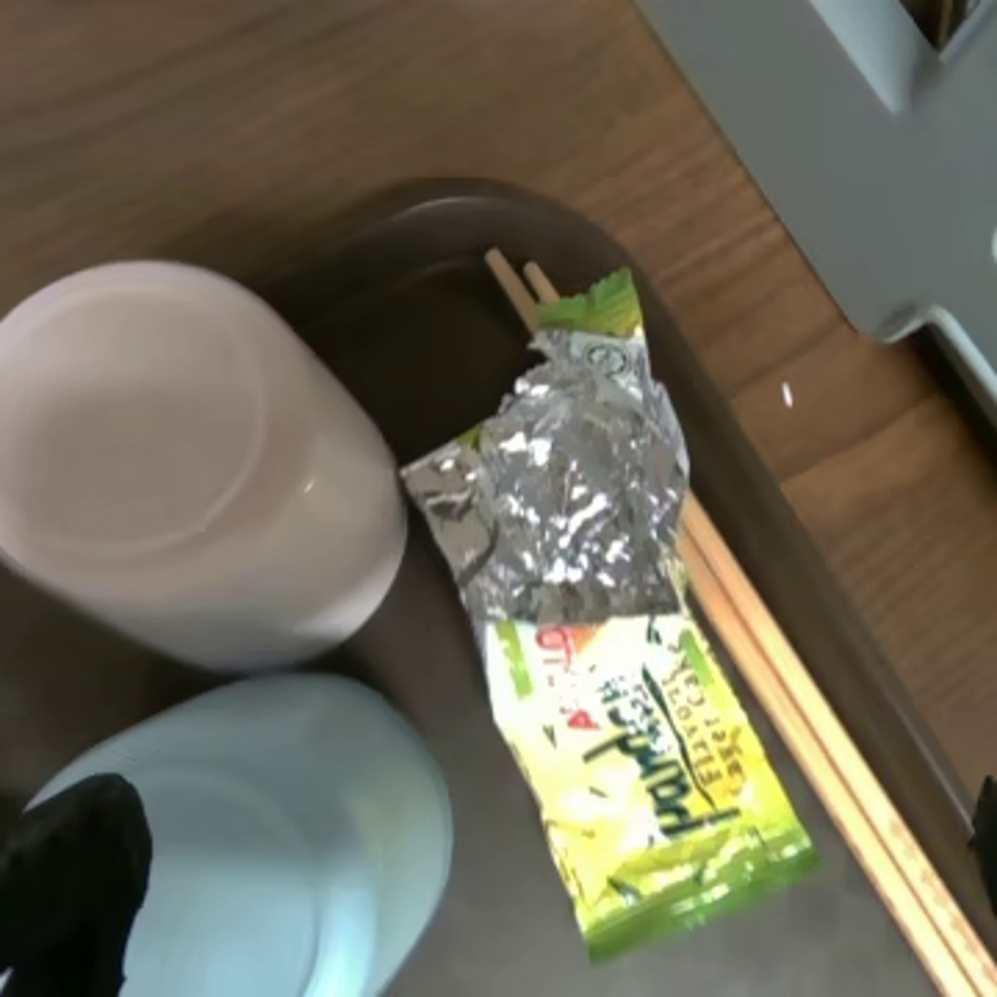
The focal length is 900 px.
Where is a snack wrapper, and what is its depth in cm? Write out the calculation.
Pixel: (549, 494)
Edges: (518, 380), (690, 924)
Apparent span = sqrt((690 - 518)^2 + (924 - 380)^2) = 571 px
Physical span: about 13.1 cm
Depth = focal length * physical span / apparent span = 900 * 13.1 / 571 = 20.6 cm
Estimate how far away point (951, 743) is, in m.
0.230
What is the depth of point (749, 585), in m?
0.223
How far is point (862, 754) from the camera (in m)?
0.221
